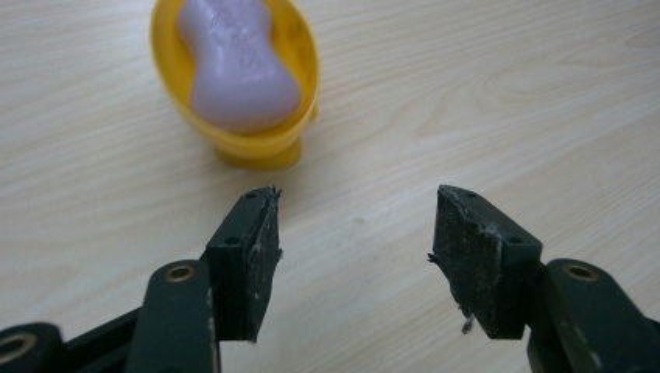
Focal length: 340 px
- Compute the depth of the soap in camera coordinates. Measure in centimeters. Digits only.
= 14.6
- The dish is how far from the camera? Measure in centimeters. Digits only.
= 15.1
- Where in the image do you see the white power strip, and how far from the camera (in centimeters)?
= Not found.
